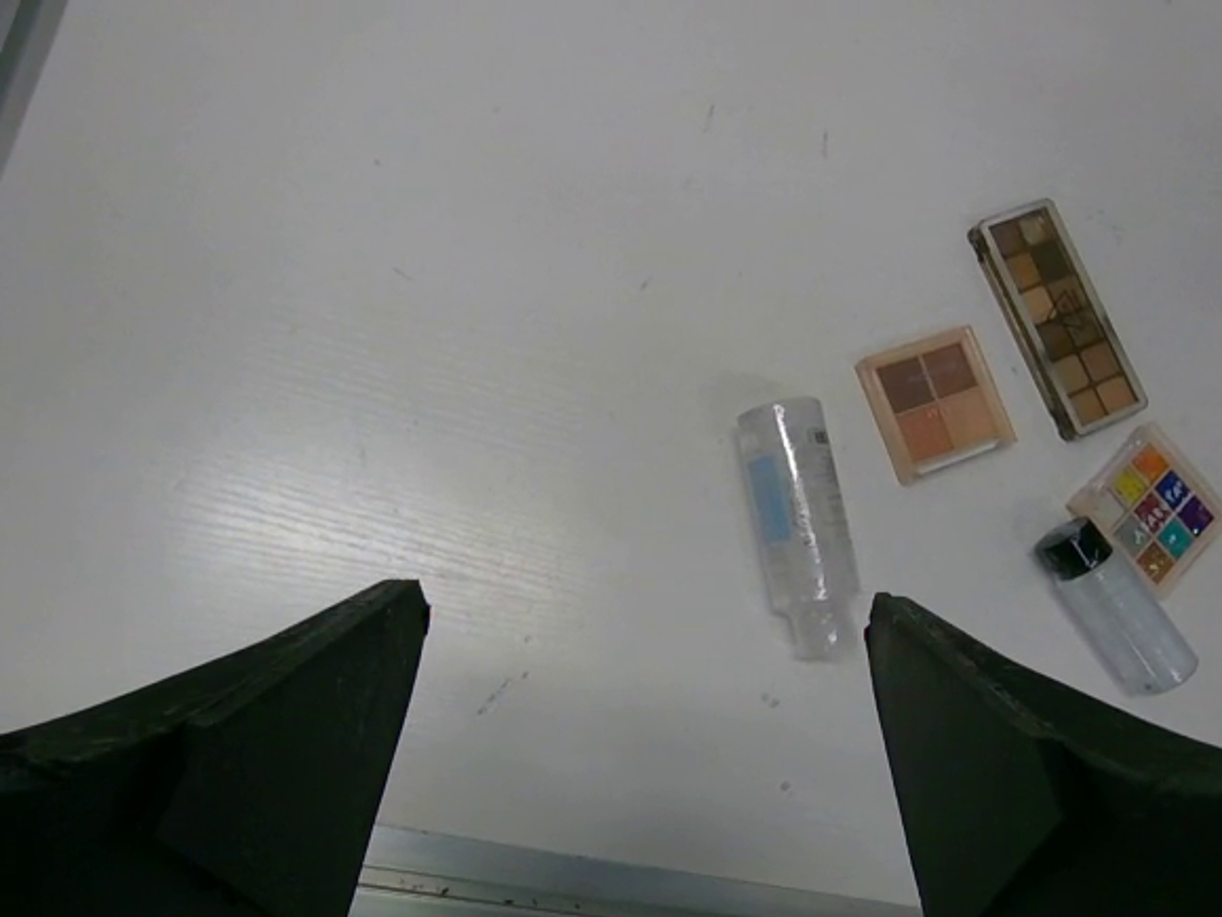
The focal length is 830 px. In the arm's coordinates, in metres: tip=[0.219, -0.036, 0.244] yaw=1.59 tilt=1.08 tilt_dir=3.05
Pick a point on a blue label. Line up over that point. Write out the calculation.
Blue label: pixel (774, 517)
Going straight down, the gripper lands at: (552, 641)
Error right in the image ≈ 0.096 m
Error up in the image ≈ 0.057 m
Image right, in the arm's axes = (cos(yaw), sin(yaw)) = (cos(1.59), sin(1.59)) = (-0.019, 1.000)
Image up, in the arm's axes = (-sin(yaw), cos(yaw)) = (-1.000, -0.019)
Move = error right × image right + error up × image up = 0.096 × (-0.019, 1.000) + 0.057 × (-1.000, -0.019) = (-0.059, 0.095) m
Target = tip + move = (0.219, -0.036) + (-0.059, 0.095) = (0.160, 0.059) m
Length of the move = √((-0.059)² + 0.095²) = 0.112 m
Lined up already (within 0.02 m)? 0.112 ≥ 0.02, so no
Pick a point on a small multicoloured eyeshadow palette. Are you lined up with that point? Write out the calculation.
Small multicoloured eyeshadow palette: pixel (1149, 500)
Going straight down, the gripper lands at: (552, 641)
Error right in the image ≈ 0.318 m
Error up in the image ≈ 0.080 m
Image right, in the arm's axes = (cos(yaw), sin(yaw)) = (cos(1.59), sin(1.59)) = (-0.019, 1.000)
Image up, in the arm's axes = (-sin(yaw), cos(yaw)) = (-1.000, -0.019)
Move = error right × image right + error up × image up = 0.318 × (-0.019, 1.000) + 0.080 × (-1.000, -0.019) = (-0.086, 0.316) m
Target = tip + move = (0.219, -0.036) + (-0.086, 0.316) = (0.133, 0.280) m
Length of the move = √((-0.086)² + 0.316²) = 0.327 m
Lined up (within 0.02 m)? 0.327 ≥ 0.02, so no
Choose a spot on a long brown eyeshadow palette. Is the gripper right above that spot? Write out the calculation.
Long brown eyeshadow palette: pixel (1088, 384)
Going straight down, the gripper lands at: (552, 641)
Error right in the image ≈ 0.283 m
Error up in the image ≈ 0.142 m
Image right, in the arm's axes = (cos(yaw), sin(yaw)) = (cos(1.59), sin(1.59)) = (-0.019, 1.000)
Image up, in the arm's axes = (-sin(yaw), cos(yaw)) = (-1.000, -0.019)
Move = error right × image right + error up × image up = 0.283 × (-0.019, 1.000) + 0.142 × (-1.000, -0.019) = (-0.147, 0.280) m
Target = tip + move = (0.219, -0.036) + (-0.147, 0.280) = (0.072, 0.244) m
Length of the move = √((-0.147)² + 0.280²) = 0.316 m
Lined up (within 0.02 m)? 0.316 ≥ 0.02, so no
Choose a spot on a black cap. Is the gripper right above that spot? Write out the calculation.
Black cap: pixel (1075, 547)
Going straight down, the gripper lands at: (552, 641)
Error right in the image ≈ 0.252 m
Error up in the image ≈ 0.049 m
Image right, in the arm's axes = (cos(yaw), sin(yaw)) = (cos(1.59), sin(1.59)) = (-0.019, 1.000)
Image up, in the arm's axes = (-sin(yaw), cos(yaw)) = (-1.000, -0.019)
Move = error right × image right + error up × image up = 0.252 × (-0.019, 1.000) + 0.049 × (-1.000, -0.019) = (-0.054, 0.251) m
Target = tip + move = (0.219, -0.036) + (-0.054, 0.251) = (0.165, 0.215) m
Length of the move = √((-0.054)² + 0.251²) = 0.257 m
Lined up (within 0.02 m)? 0.257 ≥ 0.02, so no
